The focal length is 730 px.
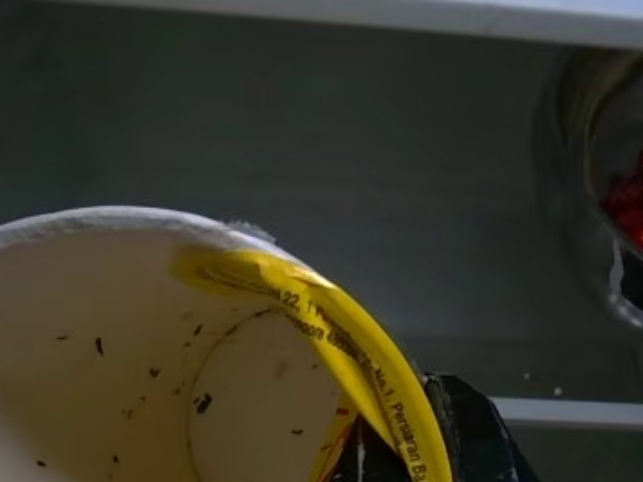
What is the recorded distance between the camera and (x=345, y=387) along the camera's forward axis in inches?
2.97

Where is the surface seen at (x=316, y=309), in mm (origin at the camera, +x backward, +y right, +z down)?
(-77, 0, 7)

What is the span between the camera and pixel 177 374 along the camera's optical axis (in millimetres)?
159

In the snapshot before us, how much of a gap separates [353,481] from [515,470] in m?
0.017

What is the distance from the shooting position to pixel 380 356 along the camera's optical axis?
0.074 meters

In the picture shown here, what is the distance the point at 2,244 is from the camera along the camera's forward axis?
0.091 metres

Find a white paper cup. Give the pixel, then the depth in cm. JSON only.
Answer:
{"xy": [46, 473], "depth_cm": 13.4}

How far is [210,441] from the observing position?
0.540 ft

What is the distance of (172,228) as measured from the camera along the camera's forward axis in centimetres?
8.6

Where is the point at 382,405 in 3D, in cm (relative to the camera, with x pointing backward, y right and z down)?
(-7.5, 0.6, 1.7)

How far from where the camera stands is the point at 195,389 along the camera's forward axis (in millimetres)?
165

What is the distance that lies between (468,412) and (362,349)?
0.017m

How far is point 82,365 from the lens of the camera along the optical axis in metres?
0.135

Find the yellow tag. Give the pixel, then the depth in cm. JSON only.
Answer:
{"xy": [356, 365], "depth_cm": 7.6}
